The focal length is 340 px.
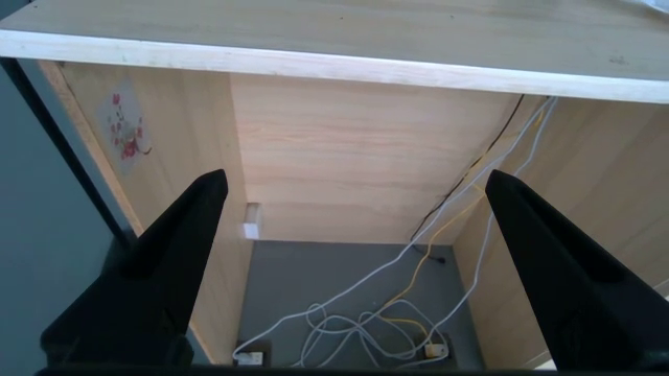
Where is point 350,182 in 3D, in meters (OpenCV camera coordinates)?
(0.045, -0.039, 1.064)

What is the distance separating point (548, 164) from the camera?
852mm

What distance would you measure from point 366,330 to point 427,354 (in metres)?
0.196

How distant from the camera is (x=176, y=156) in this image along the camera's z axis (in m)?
0.515

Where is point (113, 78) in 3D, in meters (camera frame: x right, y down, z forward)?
(-0.221, -0.116, 0.346)

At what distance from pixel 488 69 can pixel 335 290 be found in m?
1.061

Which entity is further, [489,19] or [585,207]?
[585,207]

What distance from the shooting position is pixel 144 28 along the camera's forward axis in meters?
0.211

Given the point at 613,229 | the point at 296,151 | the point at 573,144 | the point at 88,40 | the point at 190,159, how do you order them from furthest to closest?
the point at 296,151, the point at 573,144, the point at 613,229, the point at 190,159, the point at 88,40

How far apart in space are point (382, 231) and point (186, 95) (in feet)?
2.821

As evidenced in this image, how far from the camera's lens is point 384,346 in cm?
108.7

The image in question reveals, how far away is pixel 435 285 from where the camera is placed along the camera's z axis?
1.220m

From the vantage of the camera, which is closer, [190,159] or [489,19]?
[489,19]

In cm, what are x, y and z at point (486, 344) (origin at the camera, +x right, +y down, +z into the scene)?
(46.5, 46.1, 108.7)

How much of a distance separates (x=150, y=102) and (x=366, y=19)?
0.295 m

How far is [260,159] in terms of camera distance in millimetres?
988

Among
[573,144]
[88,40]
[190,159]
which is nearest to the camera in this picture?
[88,40]

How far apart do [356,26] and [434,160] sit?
0.790 metres

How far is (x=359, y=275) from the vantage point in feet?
4.011

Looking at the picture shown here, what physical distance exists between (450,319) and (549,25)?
3.377 feet

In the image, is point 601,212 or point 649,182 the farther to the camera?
point 601,212

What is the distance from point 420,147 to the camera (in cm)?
97.0

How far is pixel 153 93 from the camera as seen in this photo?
434 mm
